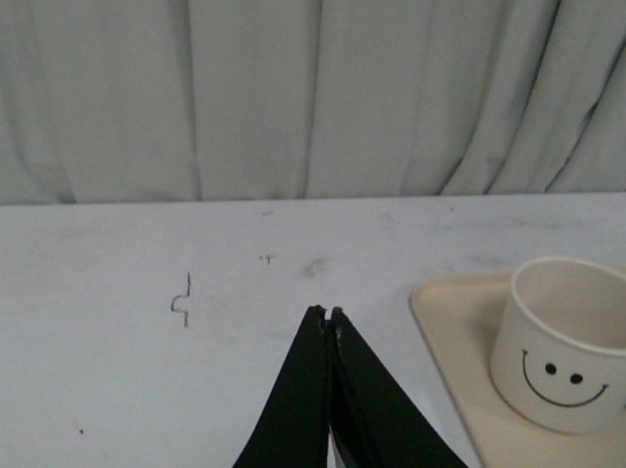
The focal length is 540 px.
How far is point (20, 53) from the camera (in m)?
0.503
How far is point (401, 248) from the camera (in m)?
0.549
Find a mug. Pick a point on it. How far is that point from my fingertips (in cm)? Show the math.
Where the fingertips would meet: pixel (312, 311), depth ≈ 10.2 cm
Mug: pixel (541, 377), depth ≈ 34.0 cm
Forward = object depth - fingertip depth = 34.0 - 10.2 = 23.8 cm
Right of the fingertips ≈ 16.8 cm
Down from the fingertips ≈ 9.3 cm
Straight-line distance = sqrt(forward^2 + right^2 + down^2) = sqrt(23.8^2 + 16.8^2 + 9.3^2) = 30.6 cm
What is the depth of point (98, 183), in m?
0.596
